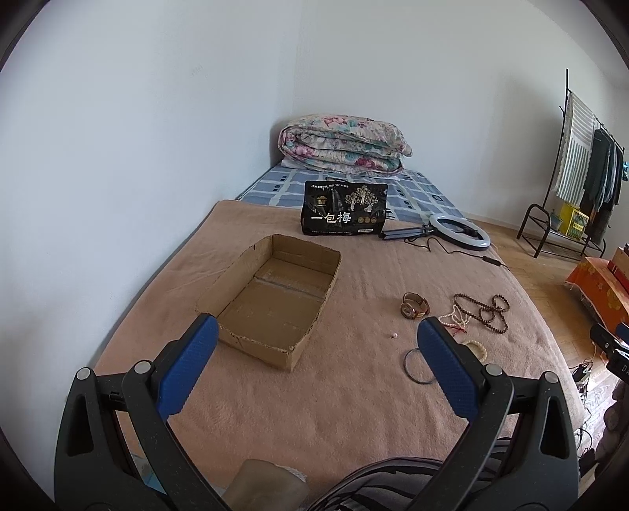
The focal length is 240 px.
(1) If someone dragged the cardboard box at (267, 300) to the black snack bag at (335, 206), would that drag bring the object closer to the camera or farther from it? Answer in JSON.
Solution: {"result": "farther"}
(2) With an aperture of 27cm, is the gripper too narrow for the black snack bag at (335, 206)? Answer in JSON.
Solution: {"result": false}
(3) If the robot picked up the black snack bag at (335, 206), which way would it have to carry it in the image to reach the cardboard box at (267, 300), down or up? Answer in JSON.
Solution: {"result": "down"}
